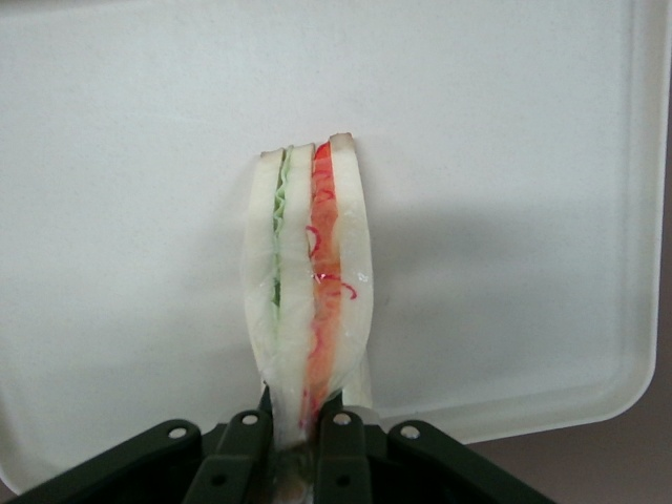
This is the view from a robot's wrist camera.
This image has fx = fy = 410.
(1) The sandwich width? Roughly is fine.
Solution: 2 inches.
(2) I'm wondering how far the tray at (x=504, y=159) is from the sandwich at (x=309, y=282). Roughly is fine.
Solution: 5 inches.
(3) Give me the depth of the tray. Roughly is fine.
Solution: 8 inches.
